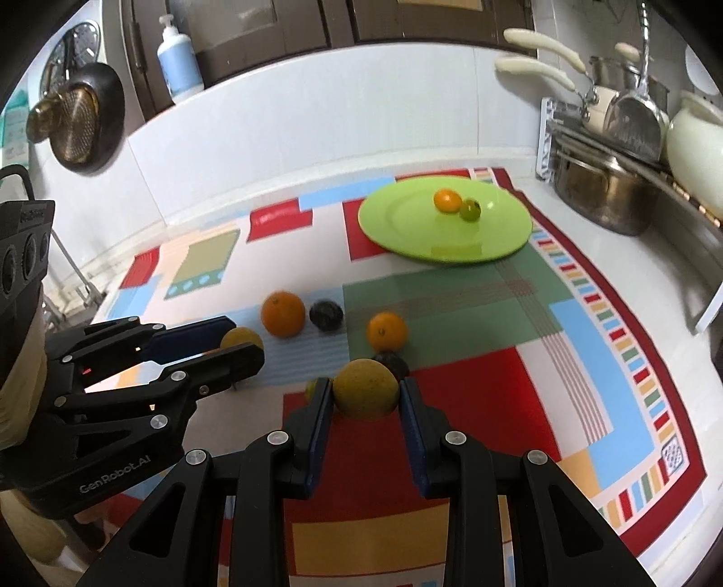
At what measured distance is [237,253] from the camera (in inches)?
14.22

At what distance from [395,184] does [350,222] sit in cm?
9.9

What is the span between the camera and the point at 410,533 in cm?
12.4

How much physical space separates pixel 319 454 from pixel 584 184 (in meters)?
0.455

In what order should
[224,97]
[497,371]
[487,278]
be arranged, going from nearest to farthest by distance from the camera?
[497,371] < [487,278] < [224,97]

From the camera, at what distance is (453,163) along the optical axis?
39.9 cm

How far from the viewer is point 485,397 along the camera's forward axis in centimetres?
17.7

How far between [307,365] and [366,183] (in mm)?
315

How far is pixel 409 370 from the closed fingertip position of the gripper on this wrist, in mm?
63

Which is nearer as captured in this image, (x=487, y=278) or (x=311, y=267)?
(x=487, y=278)

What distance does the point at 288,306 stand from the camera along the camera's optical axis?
0.226m

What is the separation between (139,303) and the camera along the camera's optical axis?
1.090 ft

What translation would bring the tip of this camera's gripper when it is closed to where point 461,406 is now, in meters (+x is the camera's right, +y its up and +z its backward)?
(0.065, -0.030, -0.047)

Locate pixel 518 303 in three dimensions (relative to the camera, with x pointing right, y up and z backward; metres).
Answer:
(0.141, 0.006, -0.228)

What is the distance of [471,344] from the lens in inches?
8.23

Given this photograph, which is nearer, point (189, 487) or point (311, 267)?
point (189, 487)

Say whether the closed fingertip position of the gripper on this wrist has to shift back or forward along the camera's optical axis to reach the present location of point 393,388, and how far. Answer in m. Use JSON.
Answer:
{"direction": "back", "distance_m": 0.019}

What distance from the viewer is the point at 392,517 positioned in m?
0.133

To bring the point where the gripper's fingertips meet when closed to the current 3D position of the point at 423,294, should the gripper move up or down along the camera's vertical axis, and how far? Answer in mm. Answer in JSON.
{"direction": "up", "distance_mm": 52}

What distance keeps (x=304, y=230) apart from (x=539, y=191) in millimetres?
395

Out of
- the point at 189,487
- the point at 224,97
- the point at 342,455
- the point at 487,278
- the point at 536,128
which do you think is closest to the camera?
the point at 189,487

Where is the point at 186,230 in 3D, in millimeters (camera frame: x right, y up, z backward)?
(-327, 146, -418)

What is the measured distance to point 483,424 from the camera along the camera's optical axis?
0.539ft

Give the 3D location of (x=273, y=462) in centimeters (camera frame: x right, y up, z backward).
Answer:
(-2.5, -4.2, -6.6)

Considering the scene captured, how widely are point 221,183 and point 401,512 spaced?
498 mm

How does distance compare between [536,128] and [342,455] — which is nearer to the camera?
[342,455]

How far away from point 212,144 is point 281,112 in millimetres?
123
